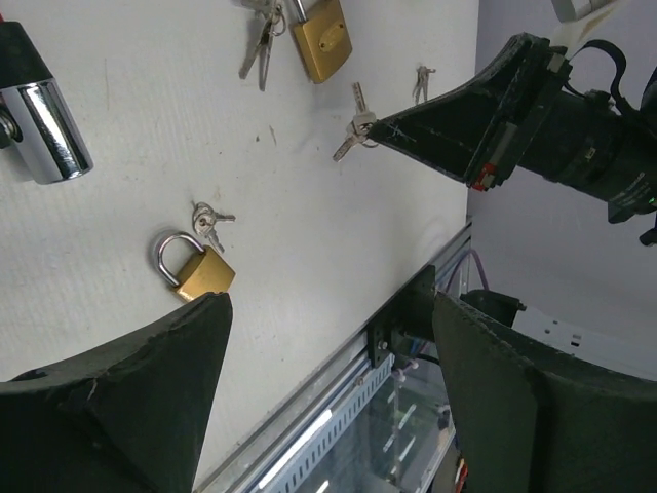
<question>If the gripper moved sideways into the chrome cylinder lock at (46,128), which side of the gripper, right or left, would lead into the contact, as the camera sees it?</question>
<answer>left</answer>
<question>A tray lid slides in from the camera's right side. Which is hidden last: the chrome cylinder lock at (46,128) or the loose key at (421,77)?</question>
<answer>the chrome cylinder lock</answer>
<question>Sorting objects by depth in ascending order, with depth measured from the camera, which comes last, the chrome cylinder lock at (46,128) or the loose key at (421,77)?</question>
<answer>the loose key</answer>
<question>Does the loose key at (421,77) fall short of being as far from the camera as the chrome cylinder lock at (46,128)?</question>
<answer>no</answer>
